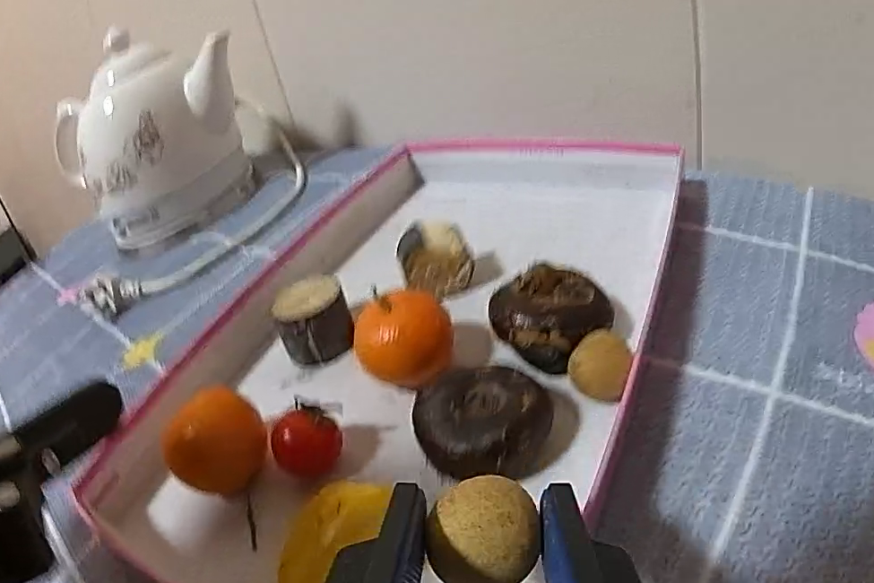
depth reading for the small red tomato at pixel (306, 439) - 18.4 centimeters
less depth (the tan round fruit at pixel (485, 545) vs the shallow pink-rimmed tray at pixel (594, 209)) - the tan round fruit
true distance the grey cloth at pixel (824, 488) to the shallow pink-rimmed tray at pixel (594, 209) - 20.2 centimeters
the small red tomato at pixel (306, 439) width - 2.6 centimeters
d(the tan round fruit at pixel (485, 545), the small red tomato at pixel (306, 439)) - 10.0 centimeters
